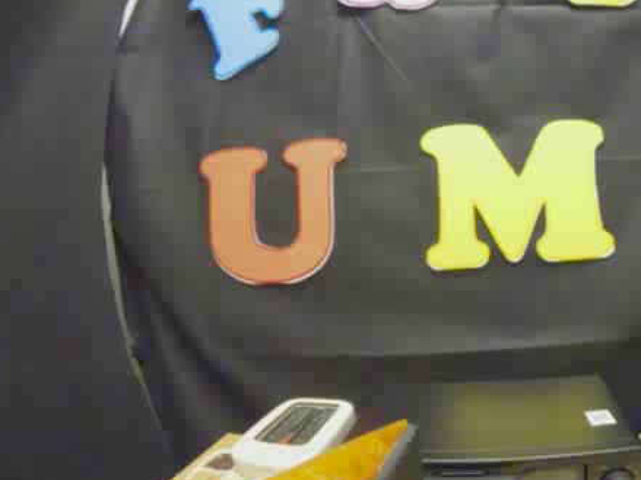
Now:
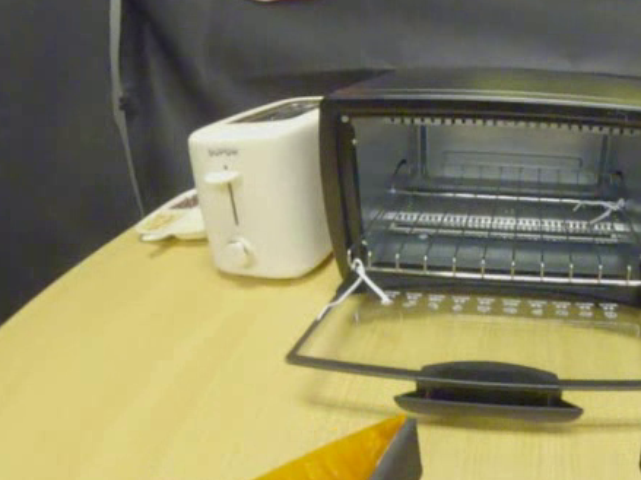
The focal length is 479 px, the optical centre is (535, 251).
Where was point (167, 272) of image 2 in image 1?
out of view
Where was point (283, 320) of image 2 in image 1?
out of view
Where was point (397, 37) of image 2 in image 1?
[371, 323]
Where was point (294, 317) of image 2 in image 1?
out of view
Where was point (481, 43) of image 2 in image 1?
[442, 326]
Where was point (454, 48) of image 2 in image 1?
[421, 332]
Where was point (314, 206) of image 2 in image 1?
out of view
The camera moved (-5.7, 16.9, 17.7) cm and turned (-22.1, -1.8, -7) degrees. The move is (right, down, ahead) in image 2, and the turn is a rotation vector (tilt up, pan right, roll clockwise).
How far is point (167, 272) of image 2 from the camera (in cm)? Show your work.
Same point in image 1: out of view, so can't triangulate
Depth ≈ 40.0 cm
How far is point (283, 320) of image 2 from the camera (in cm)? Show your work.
Same point in image 1: out of view, so can't triangulate
Depth ≈ 35.3 cm
